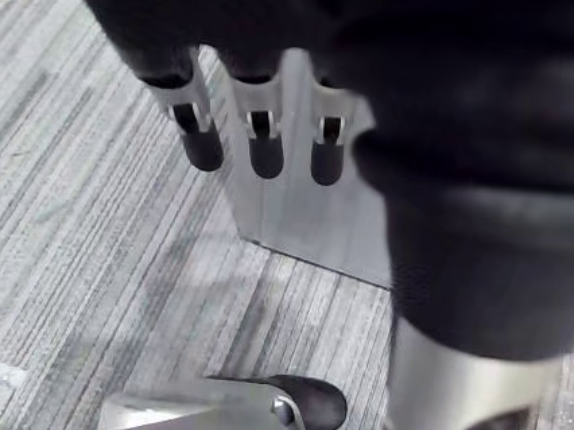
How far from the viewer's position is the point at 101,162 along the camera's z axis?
59.6cm

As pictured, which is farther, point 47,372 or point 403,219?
point 47,372

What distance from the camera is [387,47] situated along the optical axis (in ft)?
0.18

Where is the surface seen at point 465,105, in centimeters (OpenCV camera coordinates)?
(2.1, -1.3, 4.9)

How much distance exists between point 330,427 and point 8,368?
39.1 cm

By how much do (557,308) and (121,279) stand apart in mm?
547

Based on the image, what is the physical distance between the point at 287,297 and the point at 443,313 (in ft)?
1.59

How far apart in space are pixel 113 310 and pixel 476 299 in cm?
53.6

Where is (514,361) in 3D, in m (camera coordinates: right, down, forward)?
(0.039, 0.025, 0.066)

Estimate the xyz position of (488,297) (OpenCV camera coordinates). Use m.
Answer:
(0.030, 0.012, 0.059)

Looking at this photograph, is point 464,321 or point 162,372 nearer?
point 464,321

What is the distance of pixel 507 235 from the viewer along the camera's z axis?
0.168 ft

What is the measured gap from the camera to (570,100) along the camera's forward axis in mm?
44

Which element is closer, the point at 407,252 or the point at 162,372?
the point at 407,252

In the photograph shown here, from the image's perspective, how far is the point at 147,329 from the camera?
0.52 metres

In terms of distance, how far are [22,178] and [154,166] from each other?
171 mm

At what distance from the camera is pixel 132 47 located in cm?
8.3

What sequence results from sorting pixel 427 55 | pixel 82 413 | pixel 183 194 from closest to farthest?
pixel 427 55
pixel 82 413
pixel 183 194

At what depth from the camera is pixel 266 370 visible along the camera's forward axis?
505mm

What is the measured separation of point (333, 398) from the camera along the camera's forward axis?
48.1 centimetres

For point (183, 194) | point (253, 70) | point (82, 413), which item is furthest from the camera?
point (183, 194)

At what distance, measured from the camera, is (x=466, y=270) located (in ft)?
0.19
